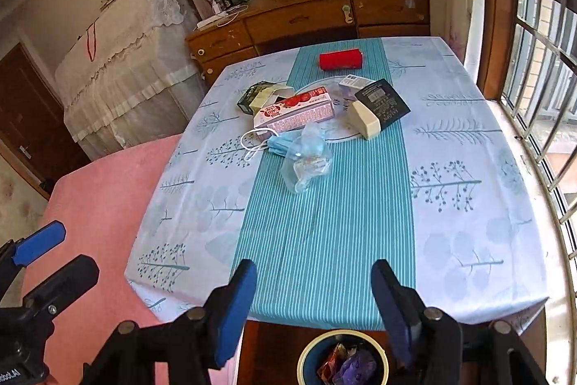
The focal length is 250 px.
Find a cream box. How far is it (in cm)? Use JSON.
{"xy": [366, 119], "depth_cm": 35.0}
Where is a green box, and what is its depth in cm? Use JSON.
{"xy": [259, 96], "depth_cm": 44.8}
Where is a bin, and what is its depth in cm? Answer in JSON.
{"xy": [343, 370], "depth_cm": 64.5}
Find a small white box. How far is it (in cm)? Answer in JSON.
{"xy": [352, 81], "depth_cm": 41.3}
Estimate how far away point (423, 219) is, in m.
0.288
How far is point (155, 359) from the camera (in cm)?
6.2
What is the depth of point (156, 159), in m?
0.742
